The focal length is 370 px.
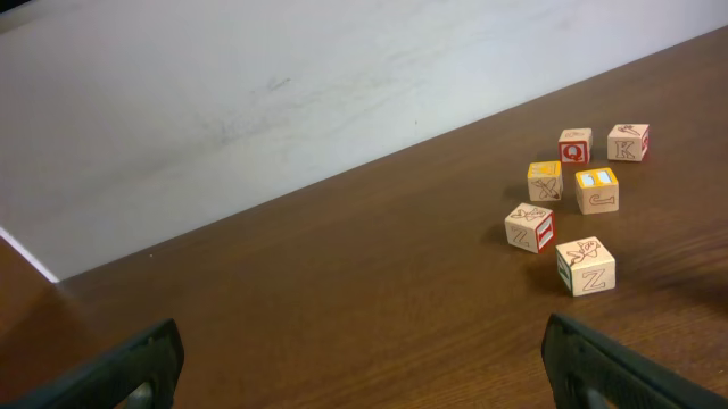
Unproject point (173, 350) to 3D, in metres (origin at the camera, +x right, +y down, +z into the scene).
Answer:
(-0.047, 0.036, 0.090)

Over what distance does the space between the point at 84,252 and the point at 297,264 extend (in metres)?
0.471

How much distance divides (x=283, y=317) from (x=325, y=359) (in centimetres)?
8.3

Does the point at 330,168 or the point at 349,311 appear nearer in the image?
the point at 349,311

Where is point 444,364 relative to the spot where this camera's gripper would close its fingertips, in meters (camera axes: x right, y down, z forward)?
(0.060, 0.086, 0.180)

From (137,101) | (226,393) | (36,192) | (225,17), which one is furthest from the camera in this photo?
(36,192)

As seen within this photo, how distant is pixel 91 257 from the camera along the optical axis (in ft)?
2.189

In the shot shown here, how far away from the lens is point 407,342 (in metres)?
0.303

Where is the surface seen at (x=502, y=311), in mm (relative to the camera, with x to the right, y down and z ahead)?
(110, 86, 297)

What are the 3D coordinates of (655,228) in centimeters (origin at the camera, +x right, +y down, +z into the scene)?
(24.9, 2.1, 31.3)

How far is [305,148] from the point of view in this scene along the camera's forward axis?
624 mm

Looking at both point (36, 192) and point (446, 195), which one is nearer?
point (446, 195)

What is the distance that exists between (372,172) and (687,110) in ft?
1.373

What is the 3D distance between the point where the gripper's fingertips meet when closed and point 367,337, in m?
0.240

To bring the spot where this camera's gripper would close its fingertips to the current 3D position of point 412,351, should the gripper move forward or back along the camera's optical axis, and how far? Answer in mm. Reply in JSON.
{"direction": "forward", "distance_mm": 199}

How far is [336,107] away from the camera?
599mm

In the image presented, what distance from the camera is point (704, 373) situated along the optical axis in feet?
0.702

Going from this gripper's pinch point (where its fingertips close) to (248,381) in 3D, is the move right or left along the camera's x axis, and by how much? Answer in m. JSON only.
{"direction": "left", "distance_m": 0.103}

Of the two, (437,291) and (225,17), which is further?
(225,17)

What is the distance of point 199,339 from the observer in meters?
0.397

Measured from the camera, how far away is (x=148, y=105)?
56.0 cm

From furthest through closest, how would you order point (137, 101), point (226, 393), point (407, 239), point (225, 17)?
point (137, 101) → point (225, 17) → point (407, 239) → point (226, 393)

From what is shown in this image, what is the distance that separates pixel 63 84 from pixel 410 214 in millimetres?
536

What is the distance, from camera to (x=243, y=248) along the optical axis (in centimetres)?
53.7

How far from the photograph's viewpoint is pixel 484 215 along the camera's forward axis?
412 mm

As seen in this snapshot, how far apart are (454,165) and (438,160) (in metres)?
0.034

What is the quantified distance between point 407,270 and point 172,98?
0.448 m
